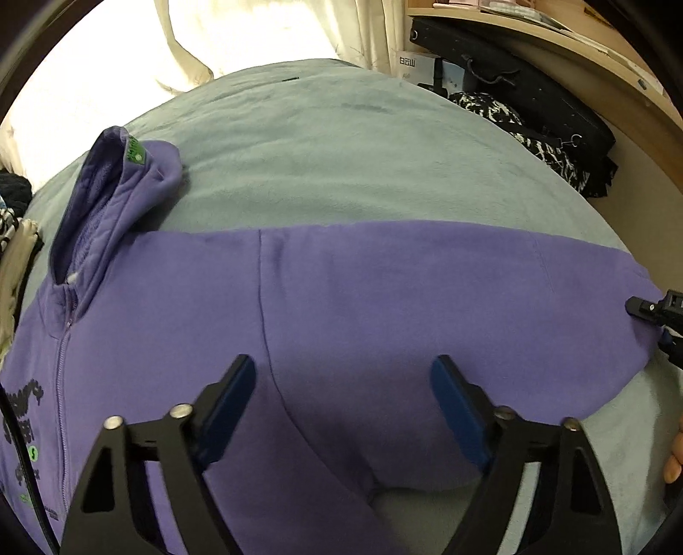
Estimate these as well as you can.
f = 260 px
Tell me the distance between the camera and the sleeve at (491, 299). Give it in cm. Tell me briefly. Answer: I'd estimate 15.1 cm.
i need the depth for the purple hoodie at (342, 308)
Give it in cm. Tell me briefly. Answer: It's 15.7 cm away.
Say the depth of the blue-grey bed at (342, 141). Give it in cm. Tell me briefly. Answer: That's 28.4 cm.
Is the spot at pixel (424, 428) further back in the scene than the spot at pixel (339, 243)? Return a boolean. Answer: false
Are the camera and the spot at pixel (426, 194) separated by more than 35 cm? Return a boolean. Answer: false
